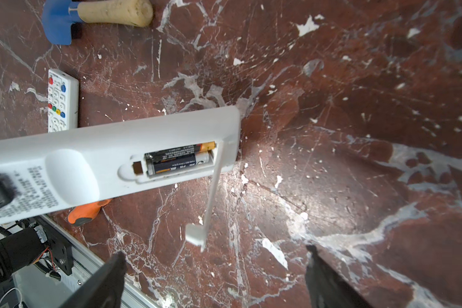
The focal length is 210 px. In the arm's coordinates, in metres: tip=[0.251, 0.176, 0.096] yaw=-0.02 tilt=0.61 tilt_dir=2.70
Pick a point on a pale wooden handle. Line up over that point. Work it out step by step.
Pale wooden handle: pixel (101, 13)
Where the gripper would land: (270, 188)
Offset right in the picture ≈ -0.161 m
Offset up in the picture ≈ 0.136 m
Picture right, in the arm's axes = (cos(yaw), sin(yaw)) = (cos(-0.02), sin(-0.02)) = (1.000, -0.020)
Picture up, in the arm's axes = (-sin(yaw), cos(yaw)) = (0.020, 1.000)
Move = offset right · picture right + offset up · picture up = -0.161 · (1.000, -0.020) + 0.136 · (0.020, 1.000) = (-0.158, 0.139) m
Target = tip + move = (0.251, 0.176) + (-0.158, 0.139) = (0.093, 0.315) m
Length of the move = √((-0.158)² + 0.139²) = 0.210 m
Lined up already (within 0.02 m)? 0.210 ≥ 0.02, so no
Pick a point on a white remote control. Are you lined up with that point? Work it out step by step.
White remote control: pixel (81, 162)
Where the gripper would land: (270, 188)
Offset right in the picture ≈ -0.079 m
Offset up in the picture ≈ 0.033 m
Picture right, in the arm's axes = (cos(yaw), sin(yaw)) = (cos(-0.02), sin(-0.02)) = (1.000, -0.020)
Picture up, in the arm's axes = (-sin(yaw), cos(yaw)) = (0.020, 1.000)
Move = offset right · picture right + offset up · picture up = -0.079 · (1.000, -0.020) + 0.033 · (0.020, 1.000) = (-0.078, 0.035) m
Target = tip + move = (0.251, 0.176) + (-0.078, 0.035) = (0.173, 0.211) m
Length of the move = √((-0.078)² + 0.035²) = 0.085 m
Lined up (within 0.02 m)? 0.085 ≥ 0.02, so no
